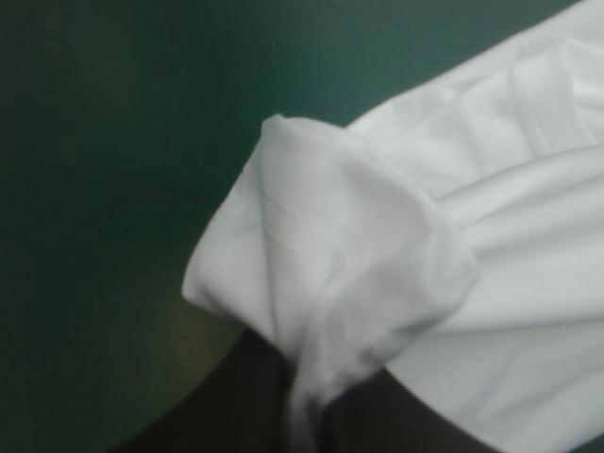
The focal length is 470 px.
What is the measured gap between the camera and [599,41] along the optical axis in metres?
0.228

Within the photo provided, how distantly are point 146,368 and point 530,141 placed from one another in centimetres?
23.3

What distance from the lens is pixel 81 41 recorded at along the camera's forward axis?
27.1 cm

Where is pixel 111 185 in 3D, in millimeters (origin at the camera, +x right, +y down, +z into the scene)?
(-105, -10, 265)

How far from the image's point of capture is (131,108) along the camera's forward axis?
265mm

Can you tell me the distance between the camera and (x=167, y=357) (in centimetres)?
25.7

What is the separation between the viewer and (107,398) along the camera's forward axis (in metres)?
0.262

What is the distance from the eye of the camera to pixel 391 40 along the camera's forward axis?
0.802 feet

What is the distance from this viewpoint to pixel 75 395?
0.265 meters

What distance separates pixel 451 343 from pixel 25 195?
243 millimetres

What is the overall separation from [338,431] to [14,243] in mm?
271

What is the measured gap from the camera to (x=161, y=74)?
0.263 metres

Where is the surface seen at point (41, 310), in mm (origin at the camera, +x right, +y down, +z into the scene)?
(-146, 61, 269)

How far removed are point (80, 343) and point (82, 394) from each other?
0.093 feet
